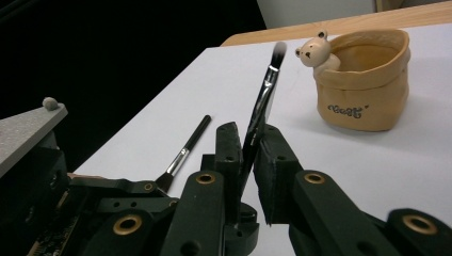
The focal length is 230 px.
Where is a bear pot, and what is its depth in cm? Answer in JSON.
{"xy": [368, 80], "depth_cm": 18.9}
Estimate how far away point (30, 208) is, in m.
0.105
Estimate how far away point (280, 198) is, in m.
0.078
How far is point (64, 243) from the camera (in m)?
0.111
